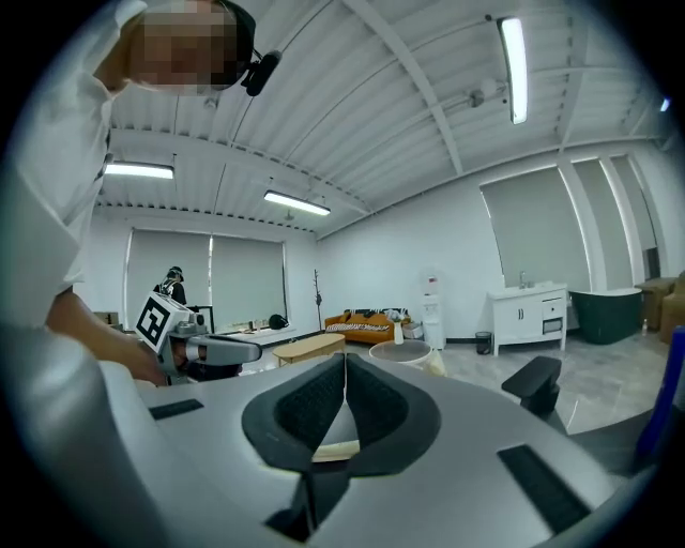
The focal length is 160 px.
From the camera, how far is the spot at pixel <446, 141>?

4.9 feet.

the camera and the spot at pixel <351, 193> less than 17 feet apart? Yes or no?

Yes.

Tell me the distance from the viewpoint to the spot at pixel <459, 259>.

7.6 feet.

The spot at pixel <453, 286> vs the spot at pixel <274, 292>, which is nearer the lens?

The spot at pixel <453, 286>.

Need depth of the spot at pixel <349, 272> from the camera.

12.8 feet.

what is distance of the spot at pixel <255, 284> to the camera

11.7 feet.

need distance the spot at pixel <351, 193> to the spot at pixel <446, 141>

6.0 feet.

